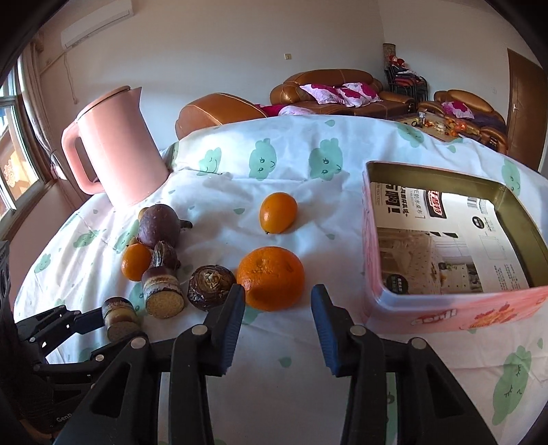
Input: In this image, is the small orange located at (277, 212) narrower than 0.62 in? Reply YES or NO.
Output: NO
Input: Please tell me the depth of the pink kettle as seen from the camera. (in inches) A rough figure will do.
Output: 10 in
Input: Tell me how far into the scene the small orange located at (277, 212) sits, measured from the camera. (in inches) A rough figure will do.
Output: 7 in
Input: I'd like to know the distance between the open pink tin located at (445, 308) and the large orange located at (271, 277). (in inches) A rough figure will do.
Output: 4 in
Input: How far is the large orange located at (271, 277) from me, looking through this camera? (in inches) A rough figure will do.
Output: 5 in
